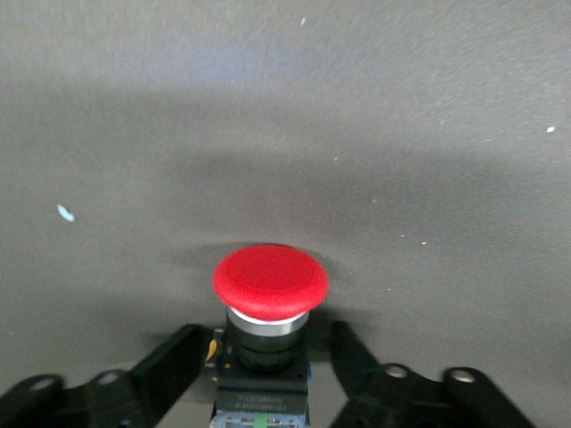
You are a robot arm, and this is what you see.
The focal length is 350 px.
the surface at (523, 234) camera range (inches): 5.4
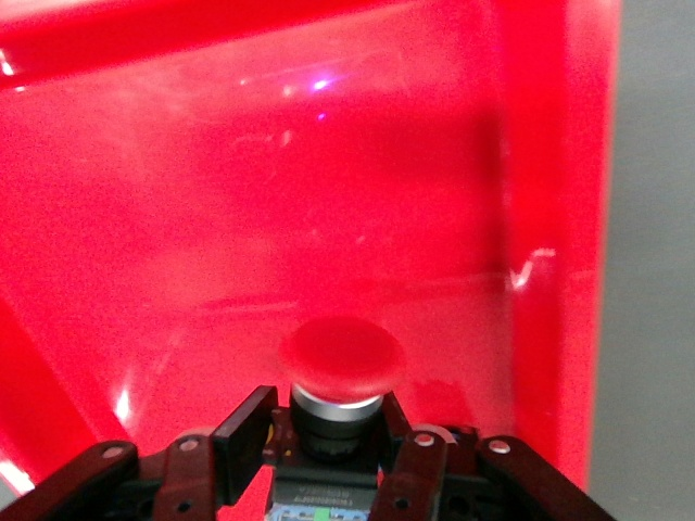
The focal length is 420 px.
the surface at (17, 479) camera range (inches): 7.7
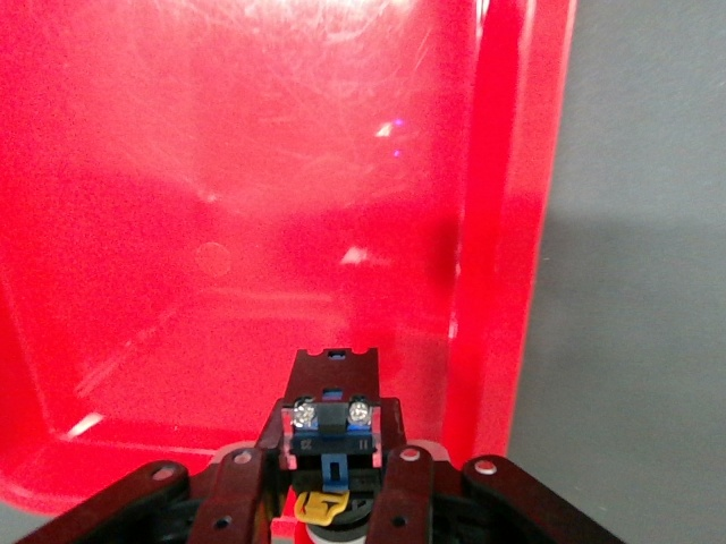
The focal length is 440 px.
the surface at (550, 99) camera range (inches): 5.3
